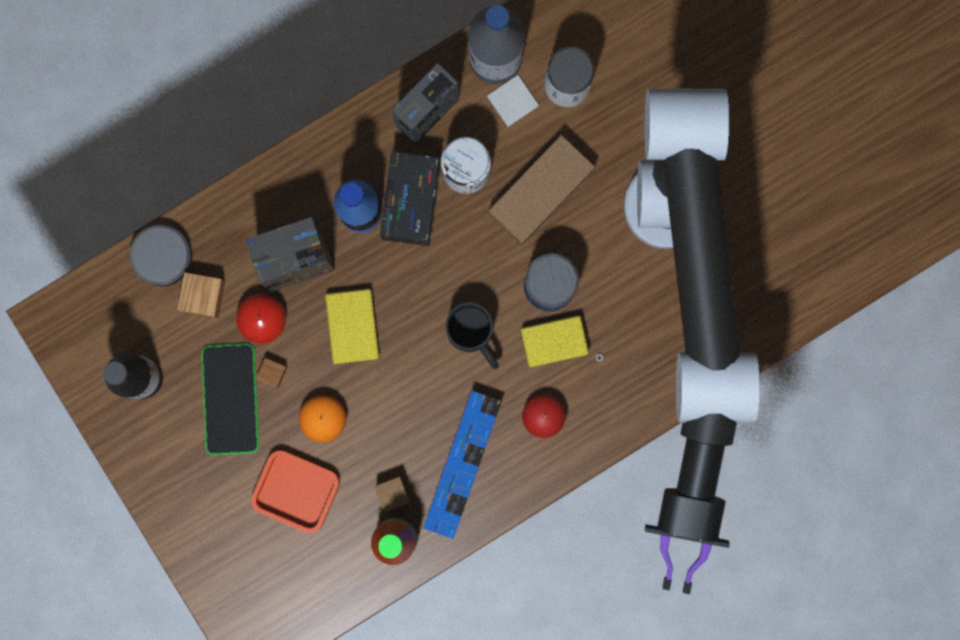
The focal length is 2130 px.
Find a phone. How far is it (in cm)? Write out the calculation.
Pixel: (230, 399)
Edge pixels: (227, 345), (232, 453)
Apparent span = √((232 − 227)² + (453 − 345)²) = 108 px
Physical span ≈ 15.3 cm
Depth = focal length × physical span ÷ apparent span = 2130 × 15.3 ÷ 108 = 301.8 cm
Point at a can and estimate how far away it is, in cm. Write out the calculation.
Pixel: (569, 76)
Edge pixels: (546, 71), (592, 82)
Apparent span = √((592 − 546)² + (82 − 71)²) = 47 px
Physical span ≈ 6.6 cm
Depth = focal length × physical span ÷ apparent span = 2130 × 6.6 ÷ 47 = 299.1 cm
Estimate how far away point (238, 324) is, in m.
2.983
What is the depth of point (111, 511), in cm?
365.1
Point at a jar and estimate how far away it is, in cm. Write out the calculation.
Pixel: (466, 165)
Edge pixels: (442, 165), (490, 165)
Apparent span = 490 − 442 = 48 px
Physical span ≈ 6.6 cm
Depth = focal length × physical span ÷ apparent span = 2130 × 6.6 ÷ 48 = 292.9 cm
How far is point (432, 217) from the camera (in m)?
3.010
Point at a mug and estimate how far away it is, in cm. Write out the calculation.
Pixel: (471, 330)
Edge pixels: (449, 340), (491, 334)
Apparent span = √((491 − 449)² + (340 − 334)²) = 42 px
Physical span ≈ 6.1 cm
Depth = focal length × physical span ÷ apparent span = 2130 × 6.1 ÷ 42 = 309.4 cm
